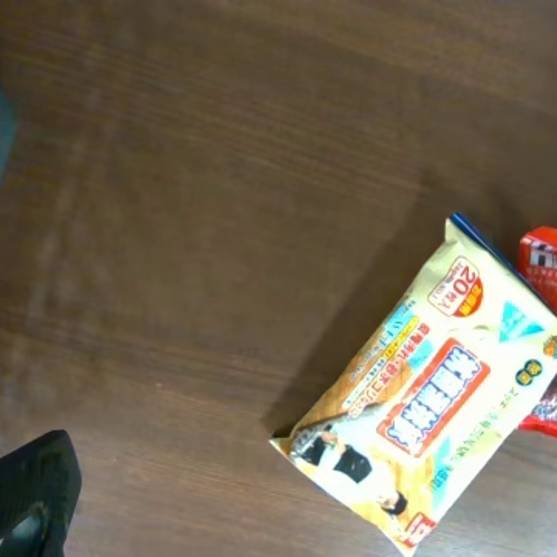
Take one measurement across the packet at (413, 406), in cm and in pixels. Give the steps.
Real size ≈ 19.8 cm
Edge pixels: (337, 498), (521, 278)
Apparent size = √((521 − 337)² + (498 − 278)²) = 287 px
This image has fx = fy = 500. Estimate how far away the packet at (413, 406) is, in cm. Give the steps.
Depth = focal length × real size / apparent size = 500 × 19.8 / 287 = 34.5 cm
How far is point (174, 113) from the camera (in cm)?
36.3
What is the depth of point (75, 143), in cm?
35.7
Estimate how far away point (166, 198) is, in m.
0.364
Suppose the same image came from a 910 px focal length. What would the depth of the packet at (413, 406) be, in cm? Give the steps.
Depth = focal length × real size / apparent size = 910 × 19.8 / 287 = 62.8 cm
